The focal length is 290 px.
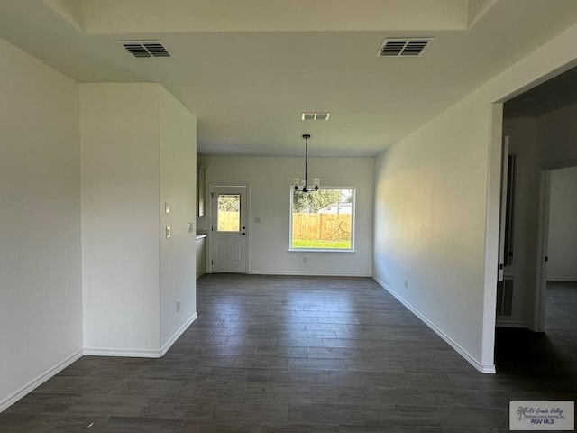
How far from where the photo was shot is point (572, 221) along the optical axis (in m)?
6.46

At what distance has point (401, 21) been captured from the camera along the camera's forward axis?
1.89m

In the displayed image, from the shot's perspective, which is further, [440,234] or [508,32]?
[440,234]

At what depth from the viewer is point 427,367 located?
2.80 metres

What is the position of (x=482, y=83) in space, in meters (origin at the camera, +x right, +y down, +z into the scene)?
(1.79, -1.23, 2.69)

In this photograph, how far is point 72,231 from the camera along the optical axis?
9.11 feet

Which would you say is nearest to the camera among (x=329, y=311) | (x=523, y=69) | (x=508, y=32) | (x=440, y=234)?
(x=508, y=32)

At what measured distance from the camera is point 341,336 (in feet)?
11.4

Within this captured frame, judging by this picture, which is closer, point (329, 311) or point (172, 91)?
point (172, 91)

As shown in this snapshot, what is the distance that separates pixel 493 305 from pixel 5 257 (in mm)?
4058

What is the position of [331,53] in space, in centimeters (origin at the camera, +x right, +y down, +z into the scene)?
(32, -122, 219)

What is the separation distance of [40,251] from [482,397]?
3.82m

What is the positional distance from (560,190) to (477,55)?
6440mm

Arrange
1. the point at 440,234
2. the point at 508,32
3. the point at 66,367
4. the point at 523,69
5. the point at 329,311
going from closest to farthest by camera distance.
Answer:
the point at 508,32 < the point at 523,69 < the point at 66,367 < the point at 440,234 < the point at 329,311

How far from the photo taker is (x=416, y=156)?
4.30 metres

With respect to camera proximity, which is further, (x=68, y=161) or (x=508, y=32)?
(x=68, y=161)

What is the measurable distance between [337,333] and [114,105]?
3.48 metres

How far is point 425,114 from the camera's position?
11.8 ft

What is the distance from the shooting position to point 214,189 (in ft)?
22.2

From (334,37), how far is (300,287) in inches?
178

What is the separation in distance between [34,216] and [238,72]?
81.1 inches

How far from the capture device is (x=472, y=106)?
9.51ft

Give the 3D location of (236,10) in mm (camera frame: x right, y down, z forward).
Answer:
(-343, -1363, 1928)
